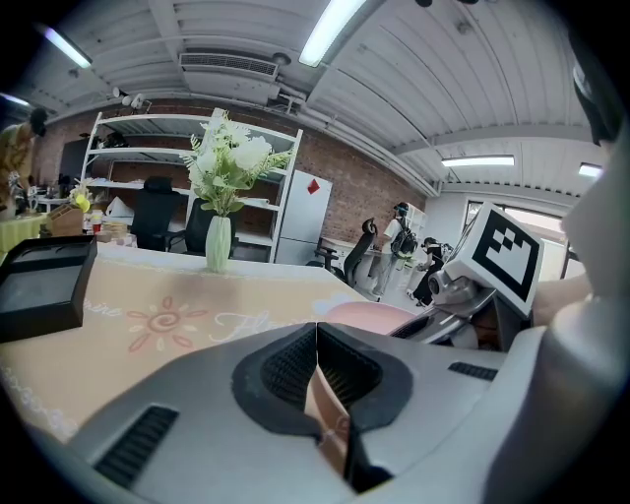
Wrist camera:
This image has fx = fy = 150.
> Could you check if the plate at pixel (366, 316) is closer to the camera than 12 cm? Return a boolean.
false
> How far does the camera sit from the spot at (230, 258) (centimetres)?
106.7 cm
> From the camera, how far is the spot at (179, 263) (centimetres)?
28.2 cm
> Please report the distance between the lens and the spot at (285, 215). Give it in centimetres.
172.3 cm
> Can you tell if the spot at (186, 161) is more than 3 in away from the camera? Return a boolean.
true
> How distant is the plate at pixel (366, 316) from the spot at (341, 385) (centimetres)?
20.4 cm
